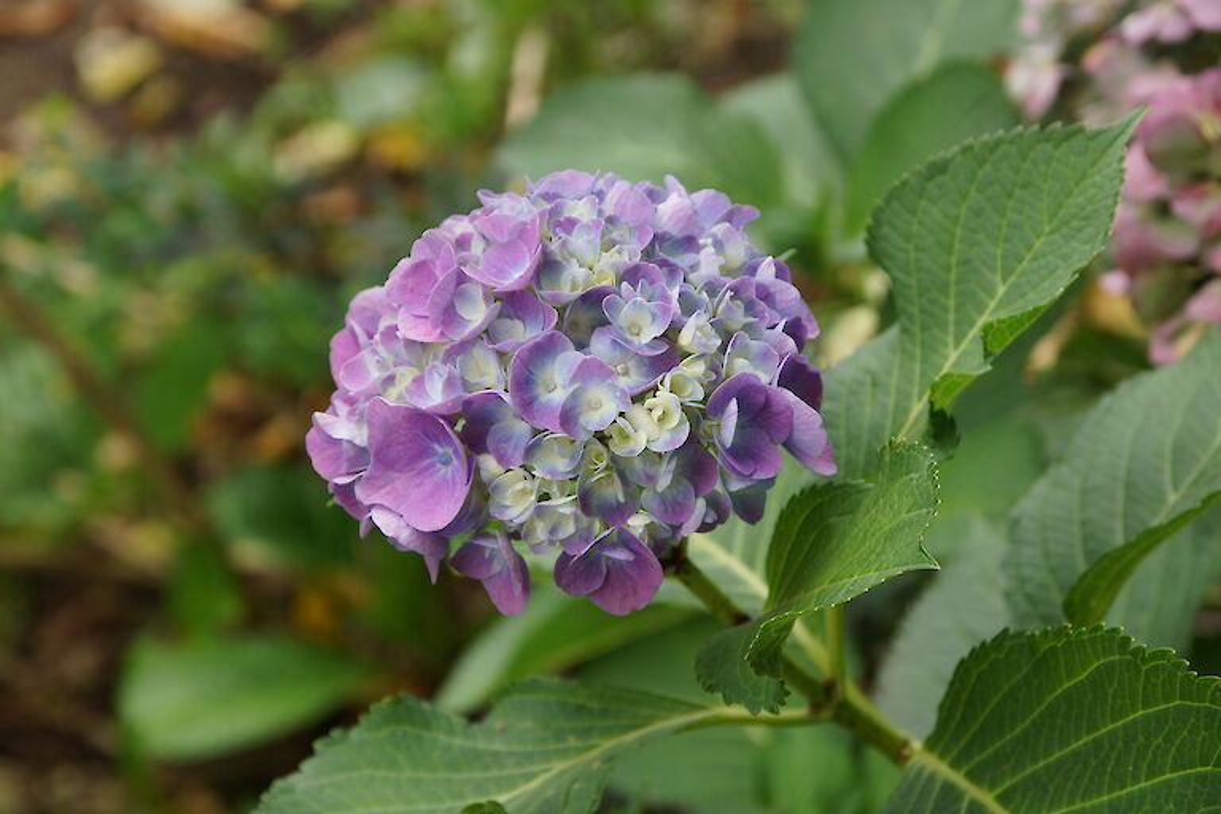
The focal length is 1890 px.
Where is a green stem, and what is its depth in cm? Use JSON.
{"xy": [806, 684], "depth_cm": 51.3}
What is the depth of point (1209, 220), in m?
0.594
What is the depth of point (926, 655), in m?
0.626
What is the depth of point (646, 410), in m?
0.435
